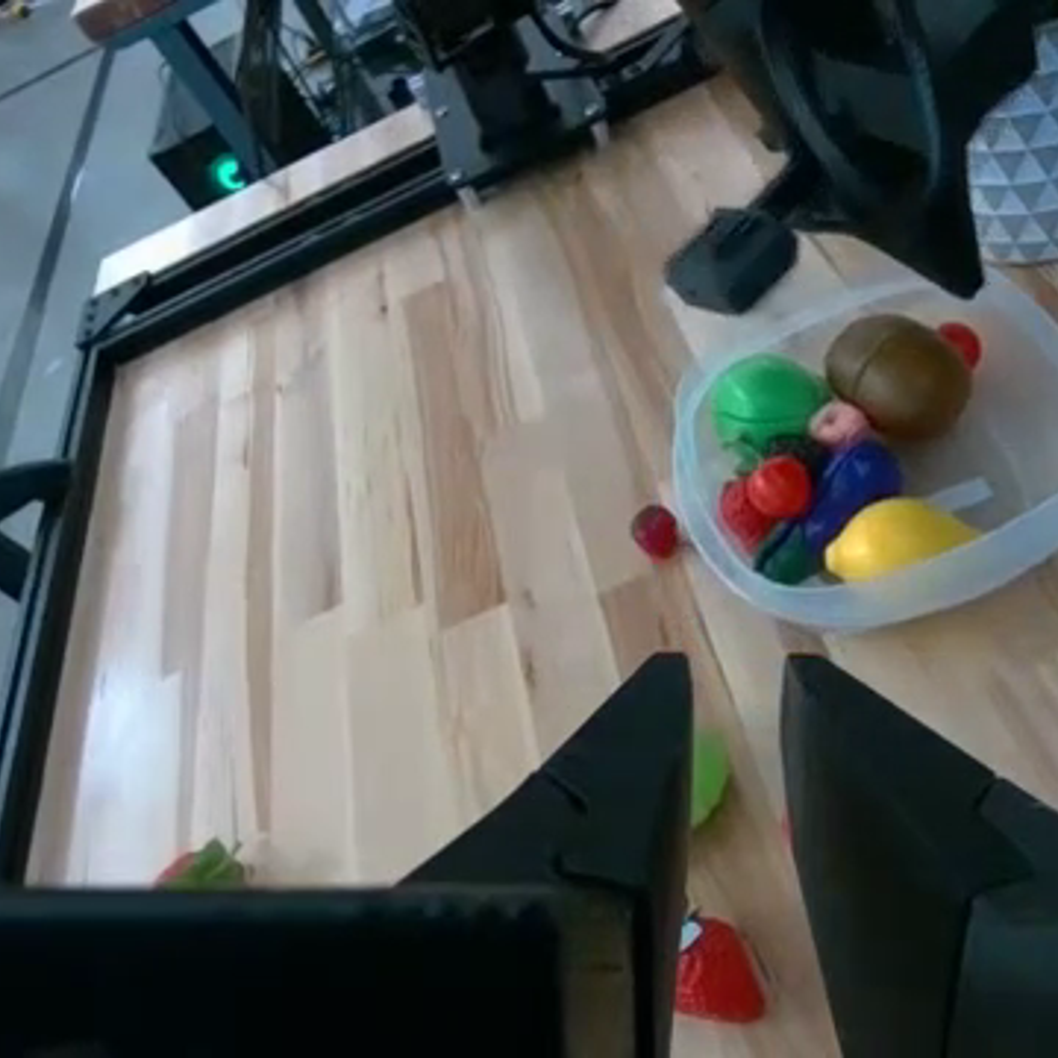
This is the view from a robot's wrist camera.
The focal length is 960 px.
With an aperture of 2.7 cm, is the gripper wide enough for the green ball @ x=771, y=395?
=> No.
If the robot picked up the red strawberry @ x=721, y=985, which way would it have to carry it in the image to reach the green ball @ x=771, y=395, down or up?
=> Up.
